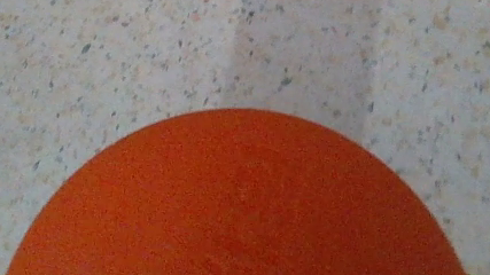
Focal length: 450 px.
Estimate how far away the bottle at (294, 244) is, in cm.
5.5
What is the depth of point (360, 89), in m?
0.170
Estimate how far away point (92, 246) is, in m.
0.054
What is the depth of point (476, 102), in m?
0.158
